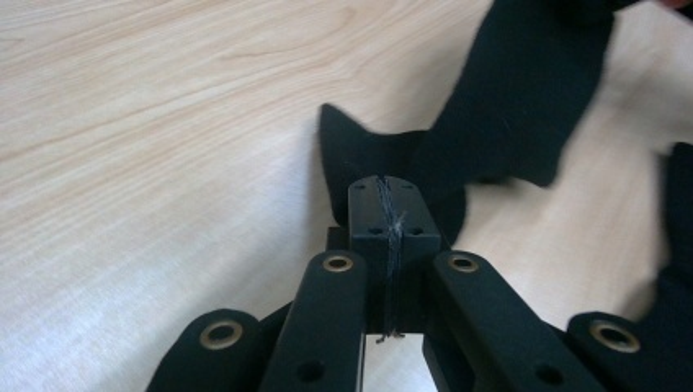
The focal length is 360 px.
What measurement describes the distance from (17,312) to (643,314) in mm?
241

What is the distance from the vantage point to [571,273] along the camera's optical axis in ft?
0.531

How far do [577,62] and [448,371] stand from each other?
0.163m

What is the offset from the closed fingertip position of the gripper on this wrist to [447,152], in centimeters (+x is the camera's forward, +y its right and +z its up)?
(2.6, 3.0, 2.5)

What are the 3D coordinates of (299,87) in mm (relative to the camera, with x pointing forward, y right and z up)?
(186, -25, 57)

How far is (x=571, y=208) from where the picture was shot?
0.184m

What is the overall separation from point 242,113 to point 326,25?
0.300ft

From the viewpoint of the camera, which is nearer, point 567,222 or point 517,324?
point 517,324

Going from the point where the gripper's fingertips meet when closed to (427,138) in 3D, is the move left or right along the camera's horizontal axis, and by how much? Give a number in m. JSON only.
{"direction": "right", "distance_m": 0.023}

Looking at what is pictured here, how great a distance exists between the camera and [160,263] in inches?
4.94

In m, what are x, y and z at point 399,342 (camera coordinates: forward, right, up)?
(0.126, 0.019, -0.052)

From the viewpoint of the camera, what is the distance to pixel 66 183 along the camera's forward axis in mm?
133

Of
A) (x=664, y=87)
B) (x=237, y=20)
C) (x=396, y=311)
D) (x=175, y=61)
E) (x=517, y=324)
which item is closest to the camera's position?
(x=517, y=324)

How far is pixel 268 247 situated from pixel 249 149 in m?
0.048

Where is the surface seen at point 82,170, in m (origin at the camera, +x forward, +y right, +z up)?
(0.137, -0.103, 0.010)

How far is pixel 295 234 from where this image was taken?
143 mm

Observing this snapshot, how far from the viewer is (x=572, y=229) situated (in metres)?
0.176

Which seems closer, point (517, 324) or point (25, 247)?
point (517, 324)

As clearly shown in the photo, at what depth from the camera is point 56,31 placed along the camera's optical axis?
0.170 meters

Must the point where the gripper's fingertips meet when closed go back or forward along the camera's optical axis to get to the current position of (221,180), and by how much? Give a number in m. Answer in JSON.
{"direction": "forward", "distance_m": 0.034}

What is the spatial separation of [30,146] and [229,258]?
91 mm

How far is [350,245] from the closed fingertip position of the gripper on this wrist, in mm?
34

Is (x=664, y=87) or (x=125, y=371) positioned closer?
(x=125, y=371)

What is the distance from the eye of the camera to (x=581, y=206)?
0.185 metres

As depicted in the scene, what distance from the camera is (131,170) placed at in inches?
5.56

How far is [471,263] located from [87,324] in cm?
11.7

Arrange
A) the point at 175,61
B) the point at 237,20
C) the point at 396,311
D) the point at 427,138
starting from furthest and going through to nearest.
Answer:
the point at 237,20 > the point at 175,61 > the point at 427,138 > the point at 396,311
